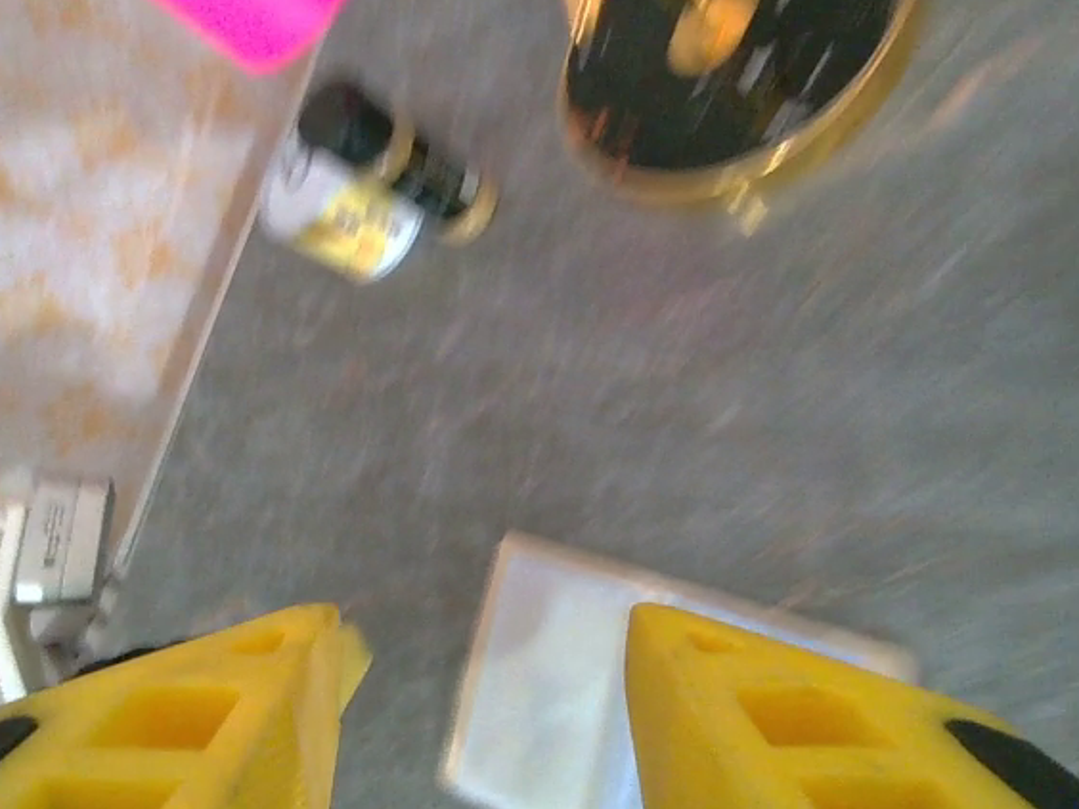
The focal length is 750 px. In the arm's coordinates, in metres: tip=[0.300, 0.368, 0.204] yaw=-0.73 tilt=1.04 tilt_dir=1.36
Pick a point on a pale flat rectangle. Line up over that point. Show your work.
Pale flat rectangle: at (601, 699)
Where the gripper would land: (889, 655)
Offset right in the image ≈ -0.100 m
Offset up in the image ≈ -0.014 m
Image right, in the arm's axes = (cos(yaw), sin(yaw)) = (cos(-0.73), sin(-0.73)) = (0.745, -0.667)
Image up, in the arm's axes = (-sin(yaw), cos(yaw)) = (0.667, 0.745)
Move = offset right × image right + offset up × image up = -0.100 × (0.745, -0.667) + (-0.014) × (0.667, 0.745) = (-0.084, 0.056) m
Goal = tip + move = (0.300, 0.368) + (-0.084, 0.056) = (0.216, 0.424) m
Distance to move = √((-0.084)² + 0.056²) = 0.101 m
Lined up before moving (within 0.02 m)? 0.101 ≥ 0.02, so no
